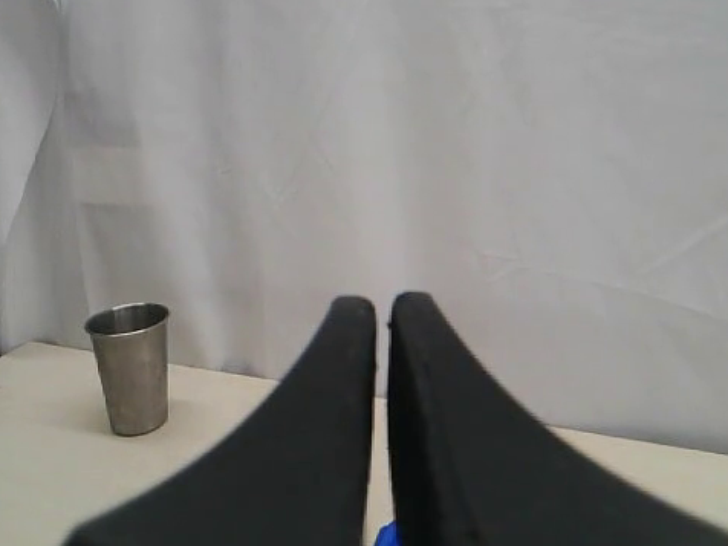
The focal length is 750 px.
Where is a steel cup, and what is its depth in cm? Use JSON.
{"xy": [130, 366], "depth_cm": 81.9}
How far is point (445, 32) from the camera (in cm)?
78.3
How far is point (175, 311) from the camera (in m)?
0.993
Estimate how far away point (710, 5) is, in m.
0.683
